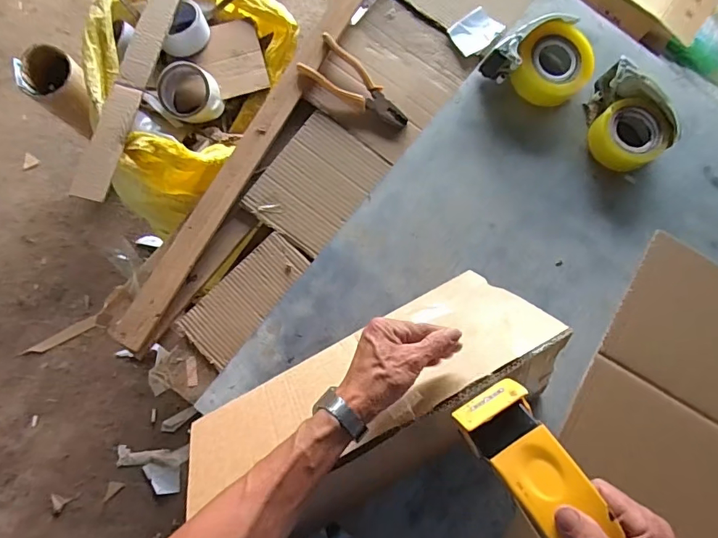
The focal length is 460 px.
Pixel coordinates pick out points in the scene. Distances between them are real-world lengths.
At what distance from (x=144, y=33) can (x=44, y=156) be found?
96.6 cm

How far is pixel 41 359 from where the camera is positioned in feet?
4.552

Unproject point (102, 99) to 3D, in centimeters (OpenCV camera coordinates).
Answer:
(-39.9, -26.4, 71.6)

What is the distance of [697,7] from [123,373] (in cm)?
198.8

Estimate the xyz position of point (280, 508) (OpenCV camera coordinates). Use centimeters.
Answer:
(-6.4, 19.4, 37.2)

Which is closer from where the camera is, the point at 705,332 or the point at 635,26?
the point at 705,332

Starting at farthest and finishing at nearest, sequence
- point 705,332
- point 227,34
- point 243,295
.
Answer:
point 705,332
point 227,34
point 243,295

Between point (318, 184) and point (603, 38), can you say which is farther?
point (603, 38)

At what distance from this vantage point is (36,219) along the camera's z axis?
53.31 inches

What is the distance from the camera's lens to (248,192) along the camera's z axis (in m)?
0.715

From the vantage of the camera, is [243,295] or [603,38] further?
[603,38]

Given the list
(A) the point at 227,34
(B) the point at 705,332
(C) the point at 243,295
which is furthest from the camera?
(B) the point at 705,332

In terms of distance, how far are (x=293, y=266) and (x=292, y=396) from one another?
198 millimetres

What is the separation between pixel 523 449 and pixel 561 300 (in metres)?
0.393

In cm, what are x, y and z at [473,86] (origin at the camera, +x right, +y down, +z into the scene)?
(18.7, -29.9, 75.3)

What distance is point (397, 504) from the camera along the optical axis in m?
0.673

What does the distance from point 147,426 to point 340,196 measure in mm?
1057

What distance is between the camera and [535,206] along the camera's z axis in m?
0.741

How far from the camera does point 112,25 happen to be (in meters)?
0.723

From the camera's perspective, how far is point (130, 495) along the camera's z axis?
4.358 feet

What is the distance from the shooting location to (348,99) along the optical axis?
0.729 m

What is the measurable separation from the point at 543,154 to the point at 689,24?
3.174 feet

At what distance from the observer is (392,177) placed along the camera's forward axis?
0.731 m
